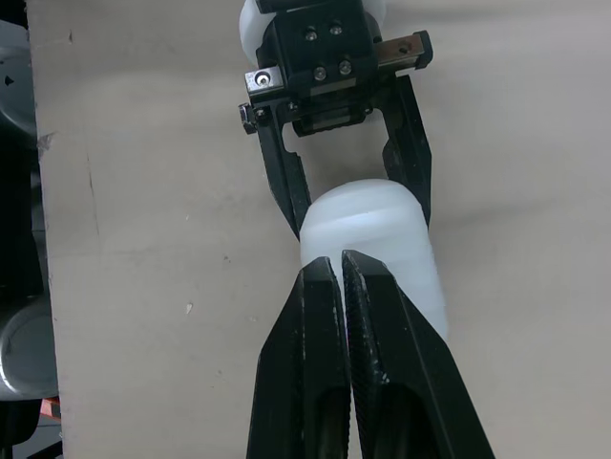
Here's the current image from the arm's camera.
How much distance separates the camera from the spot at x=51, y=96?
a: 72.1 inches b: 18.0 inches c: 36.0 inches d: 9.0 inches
d
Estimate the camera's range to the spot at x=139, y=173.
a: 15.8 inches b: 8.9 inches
b
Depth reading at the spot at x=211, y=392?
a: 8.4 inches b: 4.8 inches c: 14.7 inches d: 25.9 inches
a
